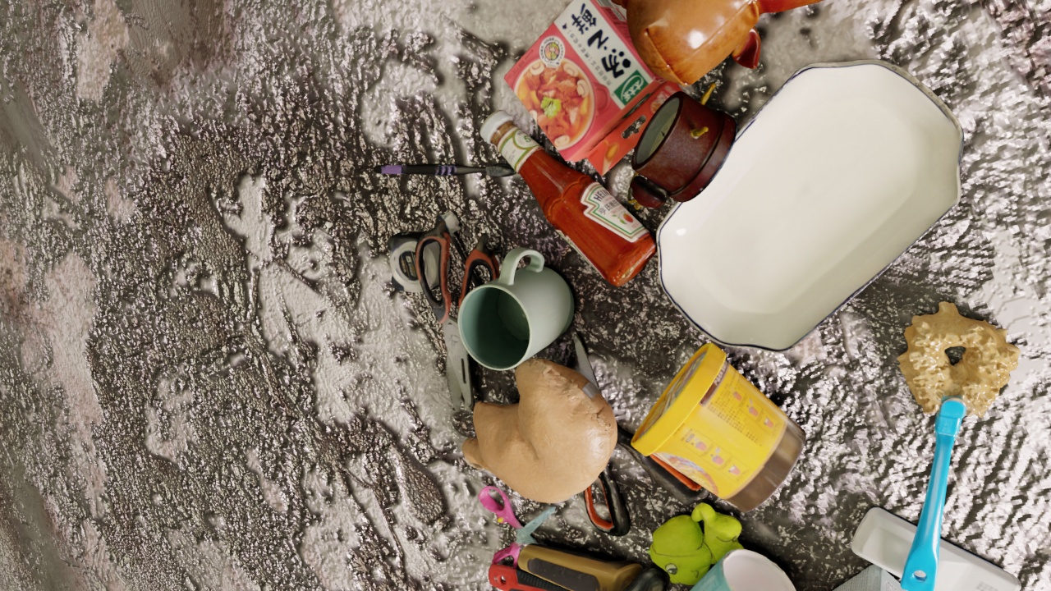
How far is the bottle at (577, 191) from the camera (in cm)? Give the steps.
Opposite edges: (488, 116), (642, 269)
Actual span across the line of sight: about 20.7 cm
Apparent span = sqrt((642 - 488)^2 + (269 - 116)^2) = 217 px
Focal length: about 750 px
Depth = focal length * actual span / apparent span = 750 * 20.7 / 217 = 71.5 cm
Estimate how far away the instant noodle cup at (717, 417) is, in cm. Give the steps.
Opposite edges: (665, 389), (786, 479)
Actual span across the line of sight: about 13.5 cm
Apparent span = sqrt((786 - 665)^2 + (479 - 389)^2) = 151 px
Depth = focal length * actual span / apparent span = 750 * 13.5 / 151 = 67.1 cm
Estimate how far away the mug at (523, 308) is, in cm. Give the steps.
Opposite edges: (471, 356), (557, 272)
Actual span across the line of sight: about 11.9 cm
Apparent span = sqrt((557 - 471)^2 + (356 - 272)^2) = 120 px
Depth = focal length * actual span / apparent span = 750 * 11.9 / 120 = 74.4 cm
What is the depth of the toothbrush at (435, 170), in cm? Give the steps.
Opposite edges: (373, 169), (514, 169)
Actual span across the line of sight: about 15.1 cm
Apparent span = 514 - 373 = 141 px
Depth = focal length * actual span / apparent span = 750 * 15.1 / 141 = 80.3 cm
